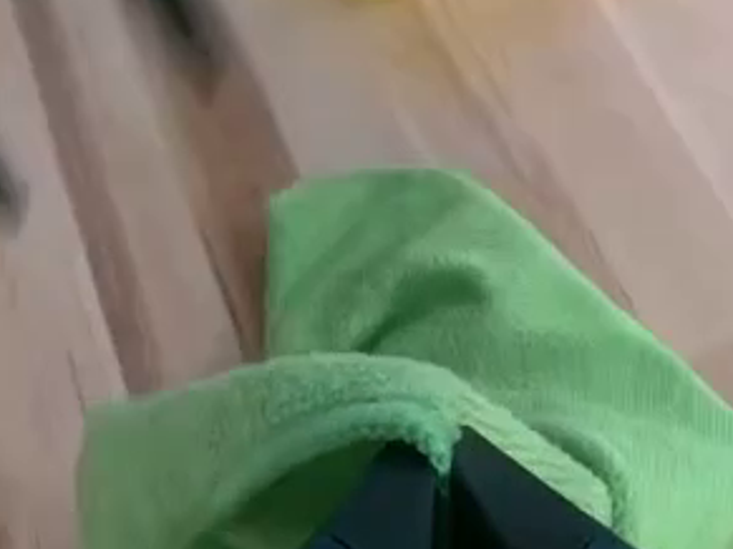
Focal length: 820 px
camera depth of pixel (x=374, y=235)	273 mm
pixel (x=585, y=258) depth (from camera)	280 mm
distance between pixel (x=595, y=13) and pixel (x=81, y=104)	203 mm
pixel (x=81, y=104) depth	329 mm
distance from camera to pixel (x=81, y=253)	306 mm
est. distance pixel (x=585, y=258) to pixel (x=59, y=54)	227 mm
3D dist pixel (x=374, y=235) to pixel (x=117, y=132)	120 mm
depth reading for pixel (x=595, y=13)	313 mm
